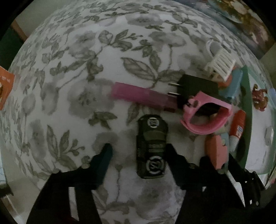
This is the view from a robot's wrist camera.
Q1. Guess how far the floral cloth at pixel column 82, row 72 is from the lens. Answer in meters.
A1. 0.131 meters

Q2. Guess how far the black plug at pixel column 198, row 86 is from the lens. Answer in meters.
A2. 0.104 meters

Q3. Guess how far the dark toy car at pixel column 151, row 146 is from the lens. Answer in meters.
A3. 0.099 meters

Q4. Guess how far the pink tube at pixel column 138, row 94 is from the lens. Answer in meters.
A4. 0.120 meters

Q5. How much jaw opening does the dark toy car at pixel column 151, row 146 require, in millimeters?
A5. 31 millimeters

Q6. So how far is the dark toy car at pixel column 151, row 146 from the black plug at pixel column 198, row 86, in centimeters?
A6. 8.6 centimeters

